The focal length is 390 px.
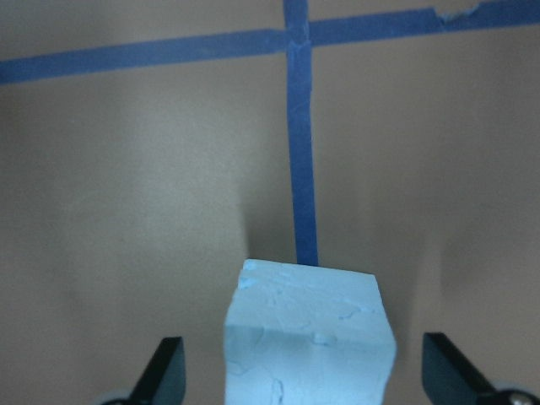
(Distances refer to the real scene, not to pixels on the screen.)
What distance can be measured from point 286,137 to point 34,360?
7.35 inches

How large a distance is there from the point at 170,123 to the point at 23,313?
0.440 ft

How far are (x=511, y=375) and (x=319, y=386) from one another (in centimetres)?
11.6

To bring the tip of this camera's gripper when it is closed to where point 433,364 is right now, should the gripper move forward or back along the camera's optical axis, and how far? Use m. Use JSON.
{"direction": "back", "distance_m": 0.025}

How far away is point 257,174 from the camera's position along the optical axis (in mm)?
178

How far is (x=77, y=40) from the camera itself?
17.2 cm

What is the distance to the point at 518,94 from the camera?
6.24 inches

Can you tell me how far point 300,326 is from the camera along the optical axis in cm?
13.7

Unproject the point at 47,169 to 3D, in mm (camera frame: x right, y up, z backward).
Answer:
(-108, 16, -188)

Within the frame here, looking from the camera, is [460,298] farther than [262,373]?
Yes

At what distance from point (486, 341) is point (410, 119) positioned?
112mm

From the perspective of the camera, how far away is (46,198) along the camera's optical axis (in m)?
0.19

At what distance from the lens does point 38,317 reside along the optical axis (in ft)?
0.69

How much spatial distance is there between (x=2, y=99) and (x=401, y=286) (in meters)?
0.21

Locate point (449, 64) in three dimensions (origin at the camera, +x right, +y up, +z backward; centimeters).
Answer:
(7.2, 5.6, -15.8)

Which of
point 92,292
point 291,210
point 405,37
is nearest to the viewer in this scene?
point 405,37

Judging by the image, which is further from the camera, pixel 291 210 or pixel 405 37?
pixel 291 210

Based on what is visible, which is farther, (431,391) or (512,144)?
(512,144)

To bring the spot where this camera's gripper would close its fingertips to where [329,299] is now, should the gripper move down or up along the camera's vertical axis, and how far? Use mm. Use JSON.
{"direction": "up", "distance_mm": 19}

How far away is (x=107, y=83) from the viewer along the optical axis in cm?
17.5

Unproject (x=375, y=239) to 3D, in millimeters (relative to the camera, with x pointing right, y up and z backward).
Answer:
(48, -17, -180)

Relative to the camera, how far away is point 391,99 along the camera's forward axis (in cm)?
16.4

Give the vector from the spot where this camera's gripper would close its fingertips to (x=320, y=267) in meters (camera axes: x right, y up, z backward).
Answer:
(0.011, 0.027, -0.025)

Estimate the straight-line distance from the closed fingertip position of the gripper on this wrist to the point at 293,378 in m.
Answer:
0.03

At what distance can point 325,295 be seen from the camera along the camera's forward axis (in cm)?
16.0

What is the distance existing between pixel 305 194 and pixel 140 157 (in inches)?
3.07

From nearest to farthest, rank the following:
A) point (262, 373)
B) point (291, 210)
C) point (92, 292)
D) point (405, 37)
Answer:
point (262, 373) → point (405, 37) → point (291, 210) → point (92, 292)
